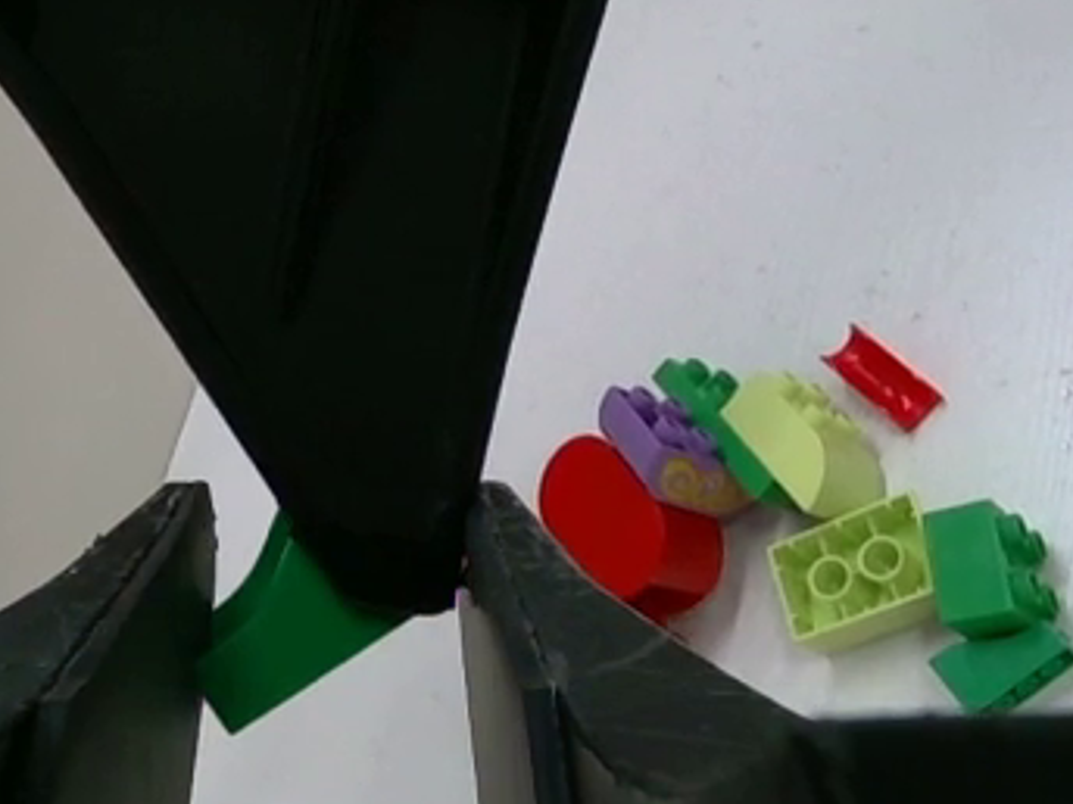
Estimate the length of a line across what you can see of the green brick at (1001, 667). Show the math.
Actual span ≈ 3.2 cm
Edge pixels: (953, 692), (1064, 636)
Span in the image = √((1064 - 953)² + (692 - 636)²) = 124 px
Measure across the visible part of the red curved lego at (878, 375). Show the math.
Actual span ≈ 3.3 cm
Edge pixels: (843, 346), (927, 416)
Span in the image = √((927 - 843)² + (416 - 346)²) = 109 px
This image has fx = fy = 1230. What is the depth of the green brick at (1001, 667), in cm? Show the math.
Distance = focal length · actual span / span in the image = 1230 · 3.2 / 124 = 31.7 cm
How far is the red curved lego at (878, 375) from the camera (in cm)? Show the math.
Distance = focal length · actual span / span in the image = 1230 · 3.3 / 109 = 37.2 cm
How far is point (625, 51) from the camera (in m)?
0.537
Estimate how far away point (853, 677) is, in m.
0.366
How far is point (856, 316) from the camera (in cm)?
41.1
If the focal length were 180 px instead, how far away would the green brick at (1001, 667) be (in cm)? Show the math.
Distance = focal length · actual span / span in the image = 180 · 3.2 / 124 = 4.6 cm
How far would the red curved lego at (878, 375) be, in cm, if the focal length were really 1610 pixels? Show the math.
Distance = focal length · actual span / span in the image = 1610 · 3.3 / 109 = 48.7 cm
